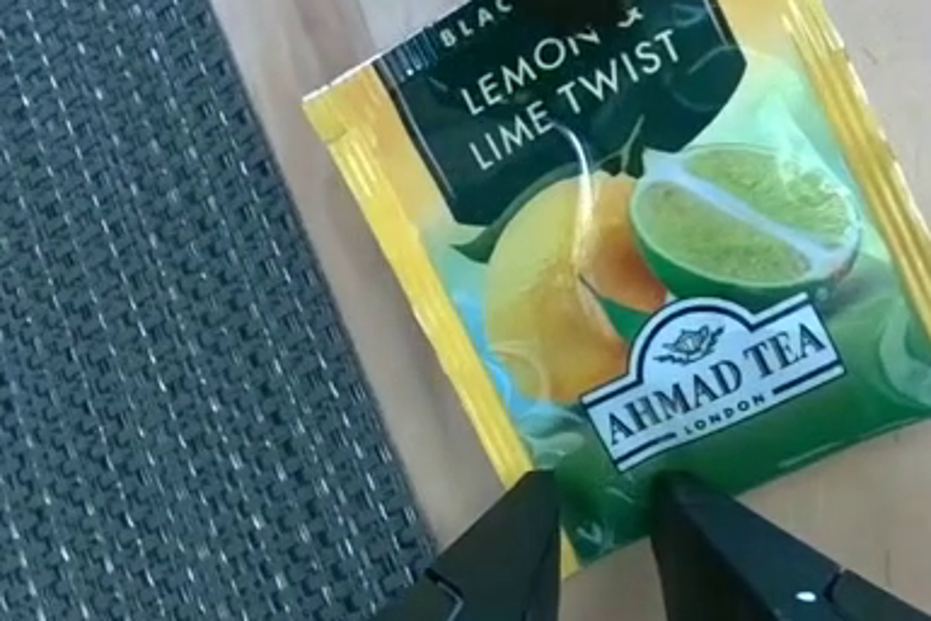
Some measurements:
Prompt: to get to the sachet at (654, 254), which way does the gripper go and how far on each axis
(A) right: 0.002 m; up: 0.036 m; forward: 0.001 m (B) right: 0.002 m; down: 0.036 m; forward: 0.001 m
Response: (A) right: 0.002 m; up: 0.036 m; forward: 0.001 m

